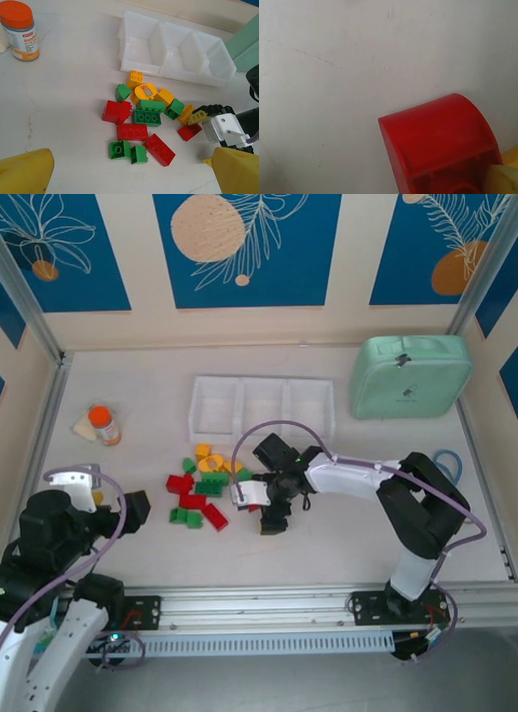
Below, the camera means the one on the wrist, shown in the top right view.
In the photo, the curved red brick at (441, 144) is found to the right of the gripper.
